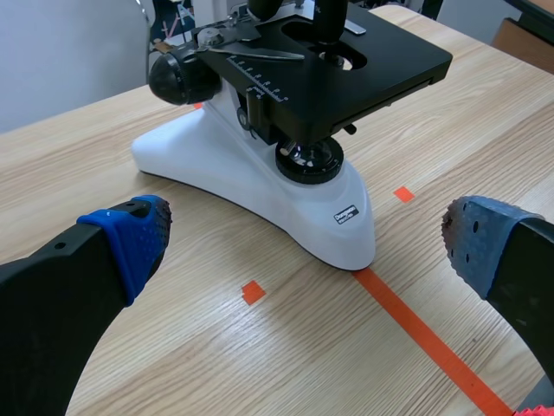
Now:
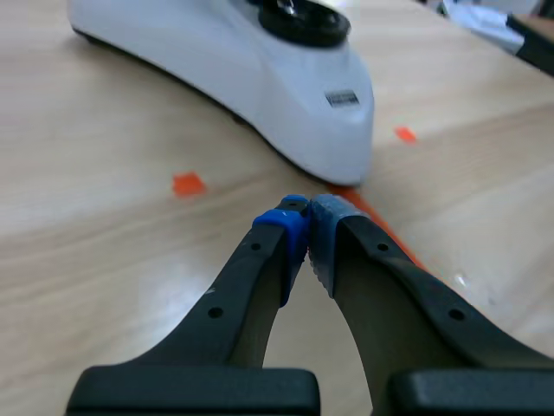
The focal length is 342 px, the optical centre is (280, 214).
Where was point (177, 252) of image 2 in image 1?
[258, 347]
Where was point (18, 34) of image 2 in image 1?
[107, 182]
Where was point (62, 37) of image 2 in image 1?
[134, 174]
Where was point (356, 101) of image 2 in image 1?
[356, 212]
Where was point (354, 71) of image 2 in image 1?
[352, 185]
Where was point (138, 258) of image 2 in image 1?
[236, 356]
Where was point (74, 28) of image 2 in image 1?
[143, 170]
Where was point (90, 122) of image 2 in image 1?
[177, 253]
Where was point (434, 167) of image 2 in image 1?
[428, 223]
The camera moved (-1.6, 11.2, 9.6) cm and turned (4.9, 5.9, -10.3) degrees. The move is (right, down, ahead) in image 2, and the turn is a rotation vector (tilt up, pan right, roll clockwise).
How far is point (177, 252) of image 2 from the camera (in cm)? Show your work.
Same point in image 1: (258, 347)
Lens distortion: small
Corrected for the turn = (258, 347) rotated by (-4.9, -5.9, 10.3) degrees = (193, 374)
Shift in y = 374 - 252 = 122 px
Pixels from centre = 374 - 214 = 160 px
Depth = (focal length × move down - pixels from centre × move ahead) / shift = (342 × 11.2 - 160 × 9.6) / 122 = (3830.4 - 1536) / 122 = 2294.4 / 122 = 18.8 cm
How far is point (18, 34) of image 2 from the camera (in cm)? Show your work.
Same point in image 1: (107, 182)
Lens distortion: small
Corrected for the turn = (107, 182) rotated by (-4.9, -5.9, 10.3) degrees = (69, 175)
Shift in y = 175 - 34 = 141 px
Pixels from centre = 175 - 214 = -39 px
Depth = (focal length × move down - pixels from centre × move ahead) / shift = (342 × 11.2 - (-39) × 9.6) / 141 = (3830.4 - (-374.4)) / 141 = 4204.8 / 141 = 29.8 cm
